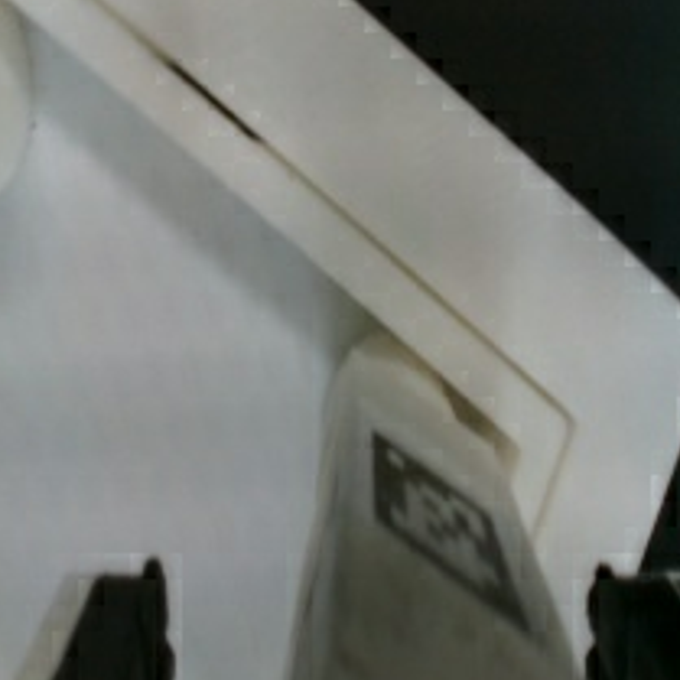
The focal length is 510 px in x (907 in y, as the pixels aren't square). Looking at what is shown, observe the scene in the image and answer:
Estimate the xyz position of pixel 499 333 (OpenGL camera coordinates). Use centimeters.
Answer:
(3.2, 0.1, -10.3)

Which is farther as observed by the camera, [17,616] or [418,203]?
[17,616]

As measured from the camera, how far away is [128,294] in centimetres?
13.1

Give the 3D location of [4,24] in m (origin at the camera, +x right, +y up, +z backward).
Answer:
(-0.074, 0.039, -0.114)

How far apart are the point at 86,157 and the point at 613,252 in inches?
4.71

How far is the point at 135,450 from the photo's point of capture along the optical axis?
136 mm

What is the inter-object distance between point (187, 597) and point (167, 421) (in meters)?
0.03

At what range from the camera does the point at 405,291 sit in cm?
10.3

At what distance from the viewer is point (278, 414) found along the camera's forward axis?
0.13 metres

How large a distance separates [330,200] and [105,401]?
0.07 metres

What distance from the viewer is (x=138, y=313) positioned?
13.1cm

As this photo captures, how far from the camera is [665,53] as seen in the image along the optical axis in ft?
0.39

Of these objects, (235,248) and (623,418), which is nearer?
(623,418)

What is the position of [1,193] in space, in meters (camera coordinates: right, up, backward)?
(-0.084, 0.020, -0.129)

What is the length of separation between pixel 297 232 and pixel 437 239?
0.03 metres

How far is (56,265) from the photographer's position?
0.429ft

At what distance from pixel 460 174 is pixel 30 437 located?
116mm

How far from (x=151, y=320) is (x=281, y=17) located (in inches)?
2.33

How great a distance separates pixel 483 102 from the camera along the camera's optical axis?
122 millimetres

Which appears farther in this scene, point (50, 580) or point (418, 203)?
point (50, 580)

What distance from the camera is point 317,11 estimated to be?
3.80 inches
